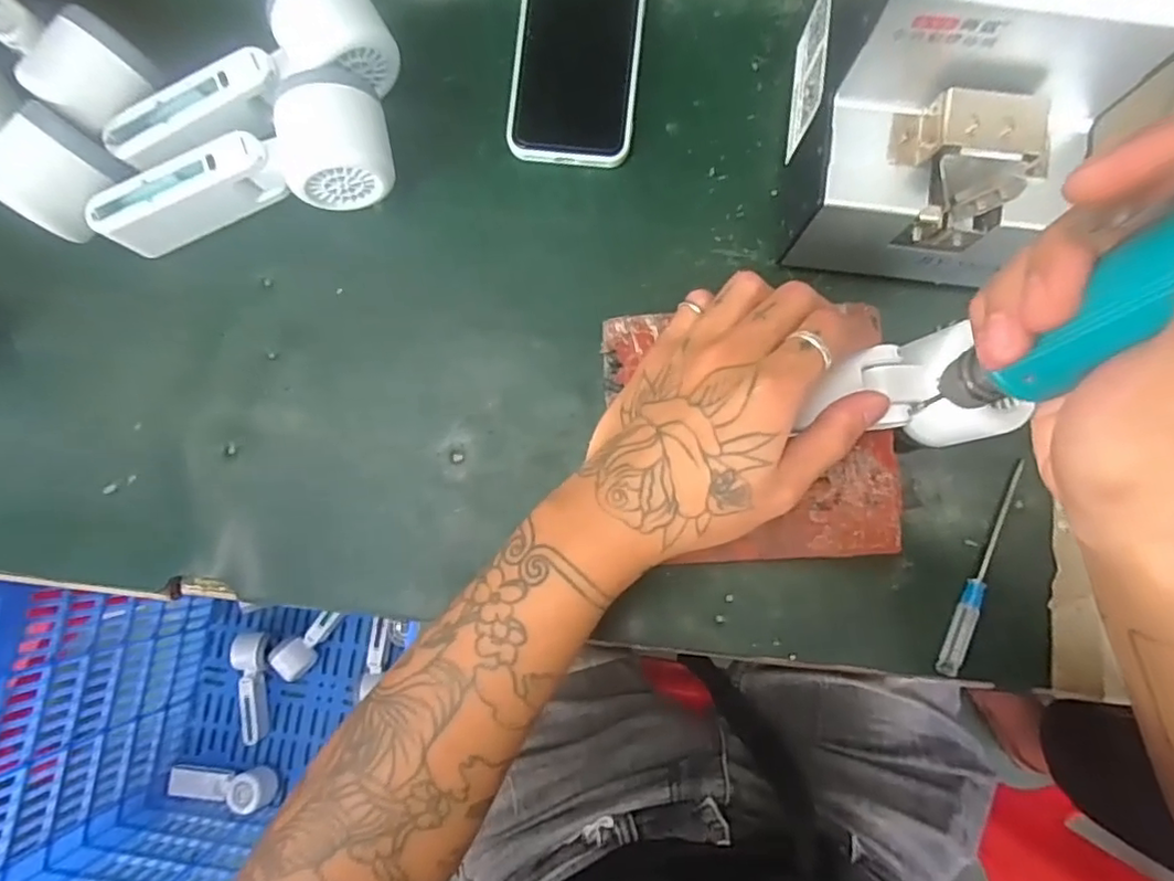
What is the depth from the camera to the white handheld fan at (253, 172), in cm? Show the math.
Edges: (84, 208), (389, 136)
True size across the view ≈ 17.8 cm
Size in the image = √((389 - 84)² + (208 - 136)²) = 313 px
Focal length ≈ 640 px
Depth = focal length × true size / size in the image = 640 × 17.8 / 313 = 36.4 cm
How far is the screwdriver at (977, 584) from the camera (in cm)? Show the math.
Edges: (1024, 460), (944, 676)
True size across the view ≈ 12.6 cm
Size in the image = √((1024 - 944)² + (676 - 460)²) = 230 px
Depth = focal length × true size / size in the image = 640 × 12.6 / 230 = 35.1 cm
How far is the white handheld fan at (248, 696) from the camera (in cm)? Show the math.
Edges: (249, 631), (248, 746)
True size across the view ≈ 18.3 cm
Size in the image = √((249 - 248)² + (746 - 631)²) = 115 px
Depth = focal length × true size / size in the image = 640 × 18.3 / 115 = 101.8 cm
